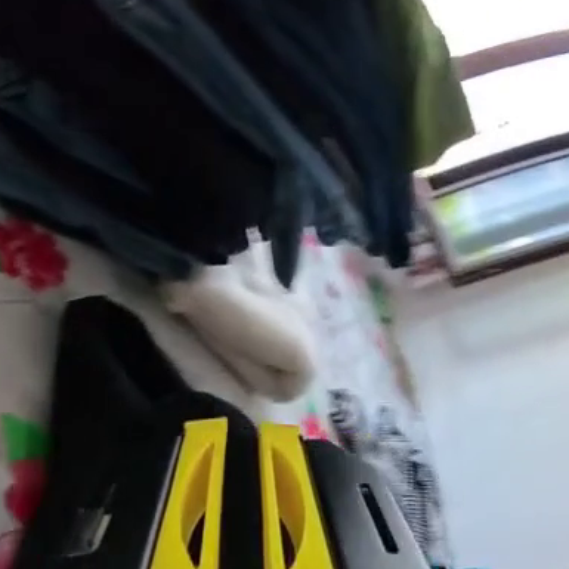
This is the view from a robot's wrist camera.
I'm trying to tell which is farther from the camera, the surface at (554, 460) or the surface at (271, 194).
the surface at (554, 460)

distance camera the surface at (525, 424)
~185.9cm

Can you tell how far the surface at (209, 362) is from the camera?
~56.9cm

I want the one farther from the camera, the surface at (470, 424) or the surface at (308, 93).
the surface at (470, 424)

